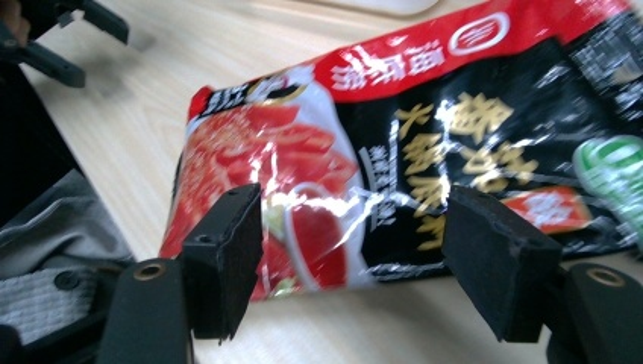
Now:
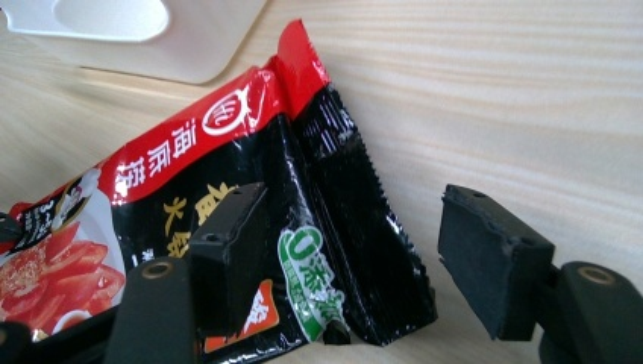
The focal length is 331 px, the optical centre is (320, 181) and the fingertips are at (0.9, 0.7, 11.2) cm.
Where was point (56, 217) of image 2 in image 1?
[252, 94]
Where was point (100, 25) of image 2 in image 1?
out of view
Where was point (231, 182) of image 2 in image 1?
[491, 95]
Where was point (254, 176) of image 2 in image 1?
[521, 91]
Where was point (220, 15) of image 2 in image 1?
out of view
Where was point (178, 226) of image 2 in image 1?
[421, 129]
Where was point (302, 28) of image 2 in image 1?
out of view
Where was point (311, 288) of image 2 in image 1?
[641, 195]
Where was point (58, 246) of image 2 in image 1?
[269, 120]
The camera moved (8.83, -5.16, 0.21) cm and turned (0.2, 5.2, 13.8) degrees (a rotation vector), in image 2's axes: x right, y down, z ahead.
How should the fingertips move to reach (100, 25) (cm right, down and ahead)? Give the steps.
Match in image 1: out of view, so can't triangulate
Depth by eye ≈ 24.5 cm
Right of the camera ≈ -16.5 cm
Down from the camera ≈ -11.8 cm
From the fingertips = (right, down, depth) − fingertips = (-16.5, -11.8, 24.5) − (0.9, 0.7, 11.2) = (-17.4, -12.5, 13.3) cm
Between the fingers? no
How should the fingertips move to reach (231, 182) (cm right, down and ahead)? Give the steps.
Match in image 1: (491, 95)
Lens distortion: small
Corrected for the turn = (491, 95) rotated by (-0.2, -5.2, -13.8) degrees = (431, 66)
Shift in x = 431 − 231 = 200 px
Pixels from centre = 431 − 320 = 111 px
Depth = (focal length × move right − pixels from centre × move ahead) ÷ shift = (331 × 8.83 − 111 × 0.21) ÷ 200 = (2922.73 − 23.31) ÷ 200 = 2899.42 ÷ 200 = 14.5 cm
Right of the camera = (x − centre x) × depth ÷ focal length = (231 − 320) × 14.5 ÷ 331 = -3.9 cm
Down from the camera = (y − centre y) × depth ÷ focal length = (182 − 181) × 14.5 ÷ 331 = 0.0 cm
From the fingertips = (right, down, depth) − fingertips = (-3.9, 0.0, 14.5) − (0.9, 0.7, 11.2) = (-4.8, -0.7, 3.3) cm
Between the fingers? no
